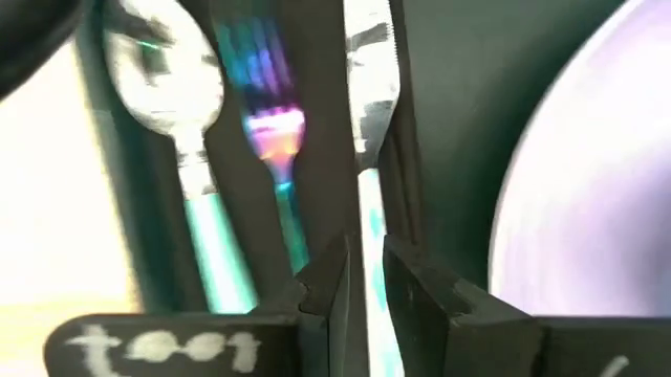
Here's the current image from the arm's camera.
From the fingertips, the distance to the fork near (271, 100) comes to 0.078 m.
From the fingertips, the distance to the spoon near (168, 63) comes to 0.113 m.
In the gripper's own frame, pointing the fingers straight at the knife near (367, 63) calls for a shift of 0.002 m right and 0.057 m up.
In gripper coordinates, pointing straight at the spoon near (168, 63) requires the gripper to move up.
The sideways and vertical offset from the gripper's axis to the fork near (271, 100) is 0.039 m left and 0.043 m up.
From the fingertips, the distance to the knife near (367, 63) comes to 0.079 m.
